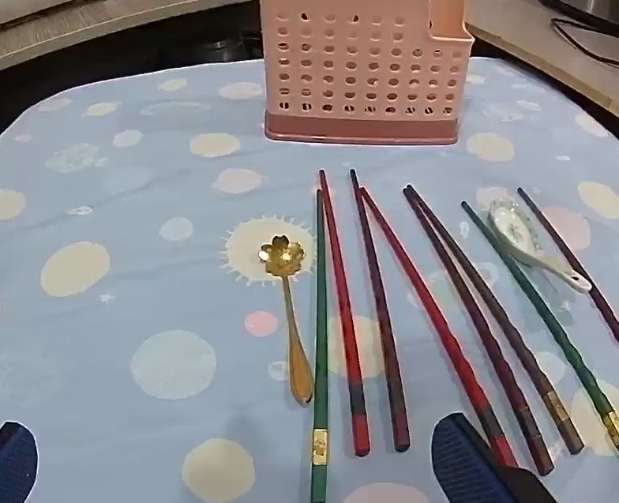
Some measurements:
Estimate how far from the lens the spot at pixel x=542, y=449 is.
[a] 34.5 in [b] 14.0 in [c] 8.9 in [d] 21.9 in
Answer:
c
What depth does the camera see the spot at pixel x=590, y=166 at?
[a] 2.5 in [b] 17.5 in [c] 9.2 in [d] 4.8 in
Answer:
b
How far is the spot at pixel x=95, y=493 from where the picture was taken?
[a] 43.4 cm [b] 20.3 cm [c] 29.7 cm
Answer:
b
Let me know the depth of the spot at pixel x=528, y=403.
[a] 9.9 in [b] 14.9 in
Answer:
a
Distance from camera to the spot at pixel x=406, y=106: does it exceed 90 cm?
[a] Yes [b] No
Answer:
b
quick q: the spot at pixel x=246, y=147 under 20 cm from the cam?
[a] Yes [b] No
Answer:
b
